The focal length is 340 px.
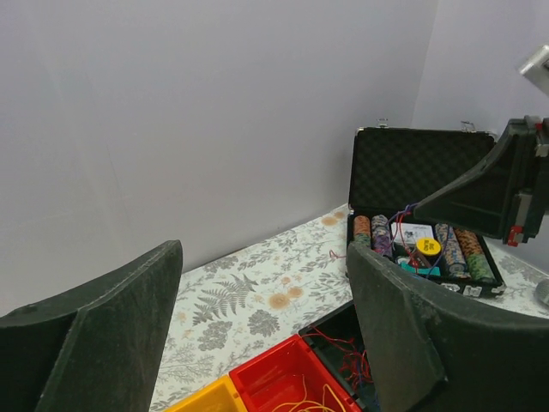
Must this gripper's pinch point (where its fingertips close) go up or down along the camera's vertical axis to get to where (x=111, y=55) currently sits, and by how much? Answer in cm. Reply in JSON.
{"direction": "up", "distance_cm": 24.0}

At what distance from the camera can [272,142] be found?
712mm

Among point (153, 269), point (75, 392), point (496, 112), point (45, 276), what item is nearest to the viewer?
point (75, 392)

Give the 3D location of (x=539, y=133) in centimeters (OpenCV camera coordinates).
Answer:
(21.5, -6.0, 26.2)

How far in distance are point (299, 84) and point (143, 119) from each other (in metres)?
0.317

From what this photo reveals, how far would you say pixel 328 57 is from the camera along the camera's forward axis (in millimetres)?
685

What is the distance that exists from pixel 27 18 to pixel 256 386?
58.7 cm

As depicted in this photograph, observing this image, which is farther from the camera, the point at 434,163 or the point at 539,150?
the point at 434,163

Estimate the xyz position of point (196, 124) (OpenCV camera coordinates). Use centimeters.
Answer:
(-12.7, -15.2, 60.2)

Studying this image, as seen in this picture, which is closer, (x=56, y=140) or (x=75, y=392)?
(x=75, y=392)

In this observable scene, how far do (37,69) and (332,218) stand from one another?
2.254 ft

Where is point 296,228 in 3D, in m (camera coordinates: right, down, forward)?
(0.073, 0.050, 0.862)

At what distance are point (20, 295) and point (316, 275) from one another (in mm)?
559

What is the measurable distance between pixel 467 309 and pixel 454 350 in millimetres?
15

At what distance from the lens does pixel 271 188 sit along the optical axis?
77.3 cm

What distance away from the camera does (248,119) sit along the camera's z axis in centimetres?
65.4

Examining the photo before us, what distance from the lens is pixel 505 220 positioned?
0.293m

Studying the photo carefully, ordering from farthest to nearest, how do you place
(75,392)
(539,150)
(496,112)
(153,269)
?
(496,112) > (539,150) > (153,269) > (75,392)

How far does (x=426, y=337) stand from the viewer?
0.247 feet

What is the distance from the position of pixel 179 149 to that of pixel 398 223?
1.744 feet

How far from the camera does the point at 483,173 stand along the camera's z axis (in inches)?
11.52

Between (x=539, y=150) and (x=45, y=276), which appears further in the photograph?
(x=45, y=276)

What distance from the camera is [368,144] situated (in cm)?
77.5

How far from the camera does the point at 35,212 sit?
1.737ft

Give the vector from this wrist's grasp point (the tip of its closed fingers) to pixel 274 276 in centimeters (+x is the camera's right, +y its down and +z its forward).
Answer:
(1.5, 12.8, 57.9)

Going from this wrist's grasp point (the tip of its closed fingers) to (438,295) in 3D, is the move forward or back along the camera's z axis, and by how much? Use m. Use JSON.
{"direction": "back", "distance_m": 0.063}

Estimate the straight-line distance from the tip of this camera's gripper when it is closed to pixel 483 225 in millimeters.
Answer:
259
